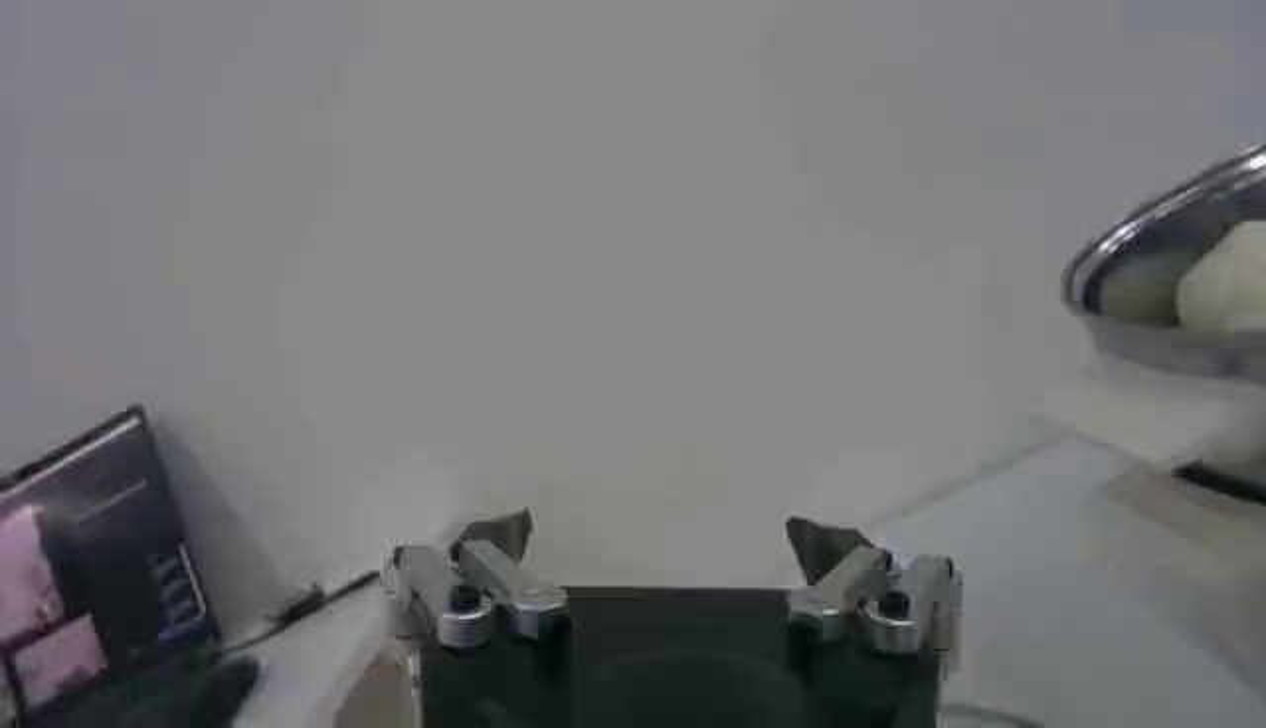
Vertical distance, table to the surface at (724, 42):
18.2in
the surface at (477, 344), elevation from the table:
13.5in
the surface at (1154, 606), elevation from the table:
0.0in
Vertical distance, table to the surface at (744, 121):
15.6in
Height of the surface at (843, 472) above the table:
2.4in
